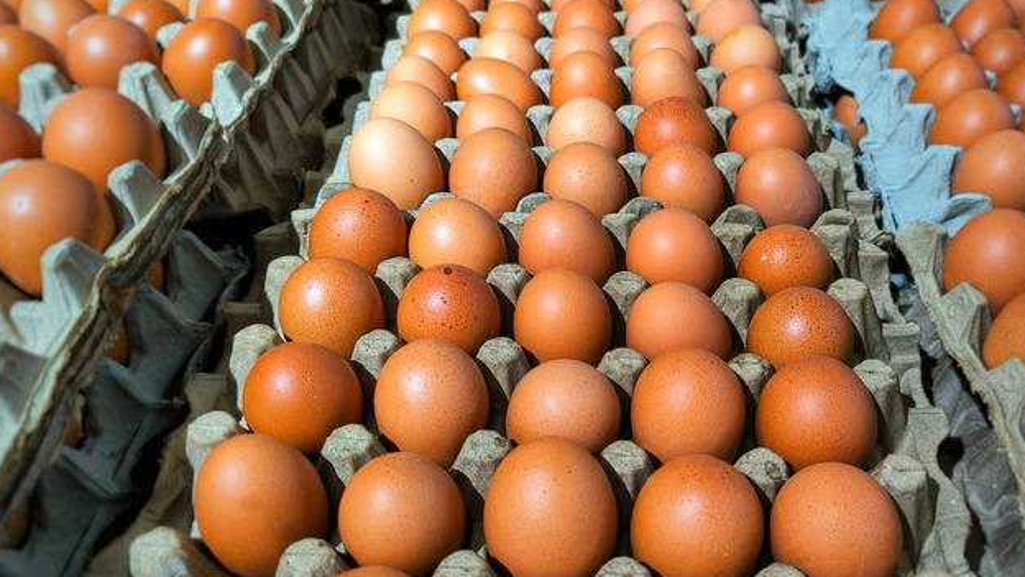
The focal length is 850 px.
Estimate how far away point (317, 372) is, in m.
0.301
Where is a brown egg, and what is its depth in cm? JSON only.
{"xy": [551, 515], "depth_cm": 26.3}
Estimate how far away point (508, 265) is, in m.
0.362
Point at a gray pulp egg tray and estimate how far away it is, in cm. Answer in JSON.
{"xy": [910, 124], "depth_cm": 46.0}
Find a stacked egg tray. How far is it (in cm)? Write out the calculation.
Pixel: (501, 370)
Endpoints: (166, 449), (915, 357)
Apparent size = √((915 − 166)² + (449 − 357)²) = 755 px
Physical size ≈ 27.1 cm
Distance from the camera = focal length × physical size / apparent size = 850 × 27.1 / 755 = 30.5 cm
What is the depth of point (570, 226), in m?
0.359
